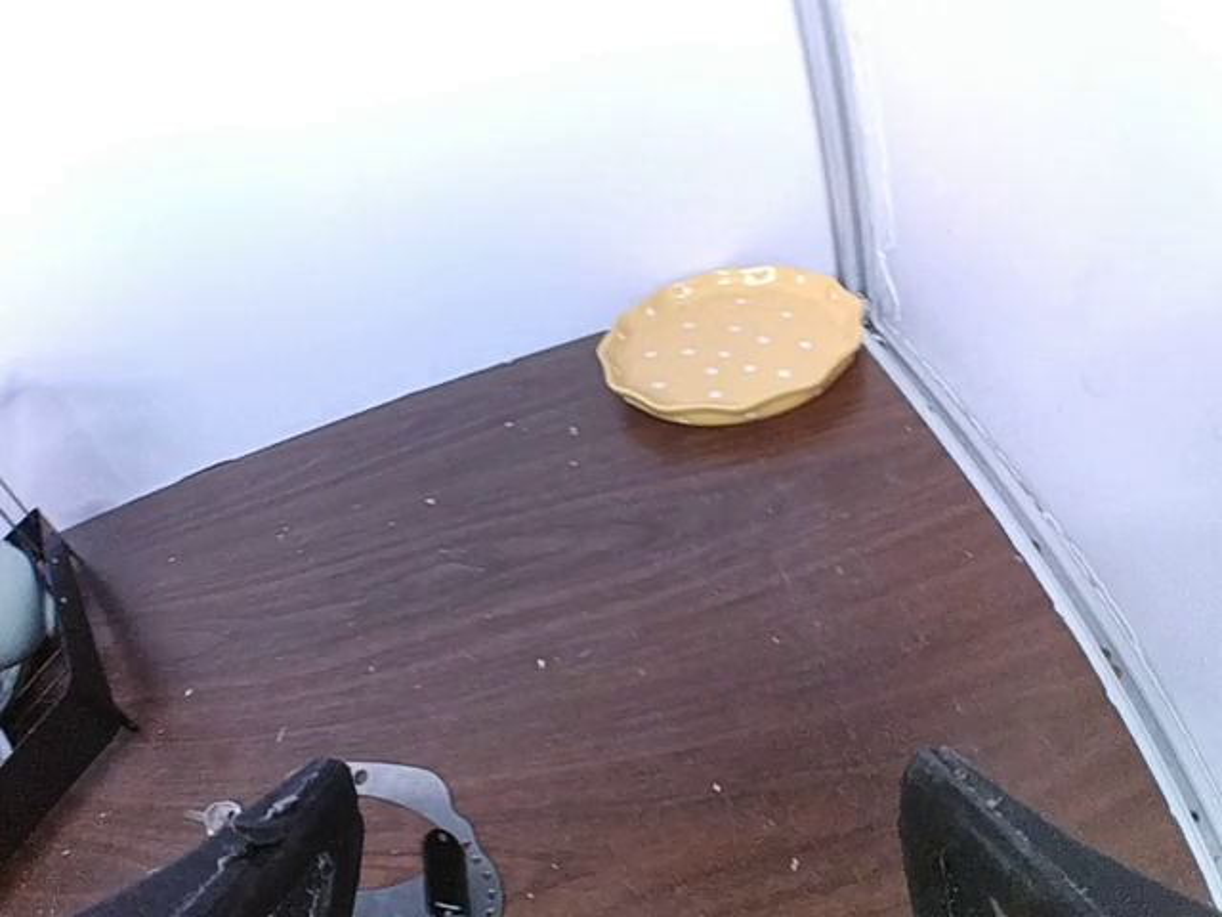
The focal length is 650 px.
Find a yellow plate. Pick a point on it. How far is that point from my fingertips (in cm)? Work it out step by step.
Where the fingertips would meet: at (630, 802), depth ≈ 9.2 cm
Yellow plate: at (739, 344), depth ≈ 45.9 cm
Forward = object depth - fingertip depth = 45.9 - 9.2 = 36.7 cm
Right of the fingertips ≈ 8.5 cm
Down from the fingertips ≈ -13.3 cm
Distance = sqrt(forward^2 + right^2 + down^2) = sqrt(36.7^2 + 8.5^2 + (-13.3)^2) = 40.0 cm
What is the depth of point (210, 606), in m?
0.42
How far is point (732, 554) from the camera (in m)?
0.34
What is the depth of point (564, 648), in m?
0.32
